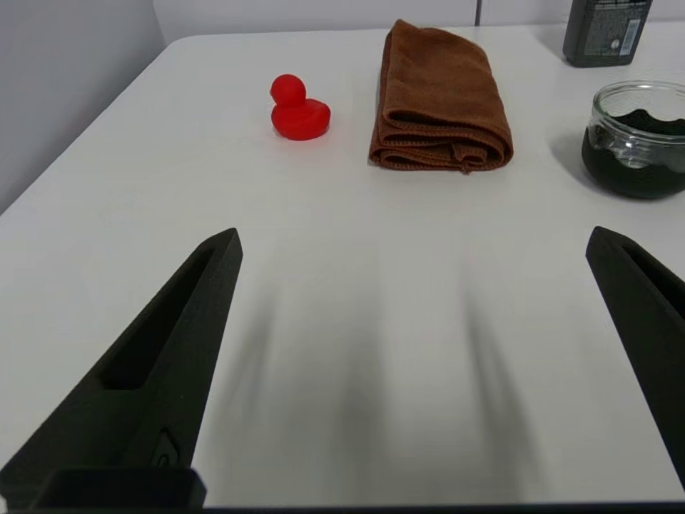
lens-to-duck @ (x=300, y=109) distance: 363 mm
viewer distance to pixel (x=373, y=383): 201 mm
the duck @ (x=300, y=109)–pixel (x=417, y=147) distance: 100 mm
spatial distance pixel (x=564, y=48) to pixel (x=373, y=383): 433 mm
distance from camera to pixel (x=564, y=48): 459 mm
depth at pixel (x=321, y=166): 340 mm
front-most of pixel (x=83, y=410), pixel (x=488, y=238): pixel (x=83, y=410)
